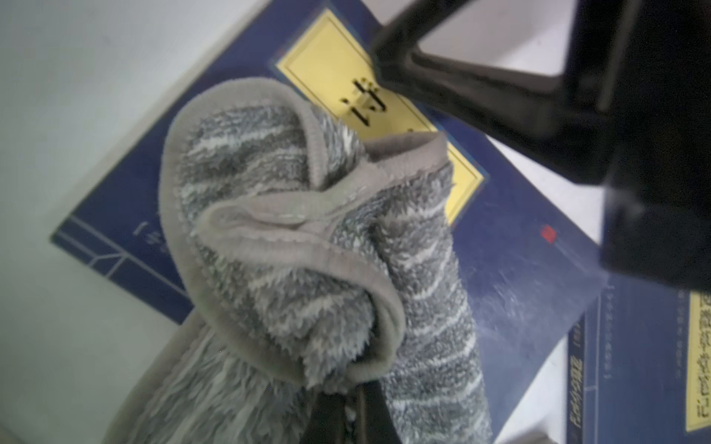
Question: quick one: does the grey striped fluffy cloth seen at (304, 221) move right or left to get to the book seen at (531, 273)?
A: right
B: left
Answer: A

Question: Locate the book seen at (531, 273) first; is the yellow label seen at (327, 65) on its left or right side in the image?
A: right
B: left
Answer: B

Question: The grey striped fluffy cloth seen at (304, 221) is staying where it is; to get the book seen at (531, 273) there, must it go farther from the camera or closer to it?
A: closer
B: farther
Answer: A

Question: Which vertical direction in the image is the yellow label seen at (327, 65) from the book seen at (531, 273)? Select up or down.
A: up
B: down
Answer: A

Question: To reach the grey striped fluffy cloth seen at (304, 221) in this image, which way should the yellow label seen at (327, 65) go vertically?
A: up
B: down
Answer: B

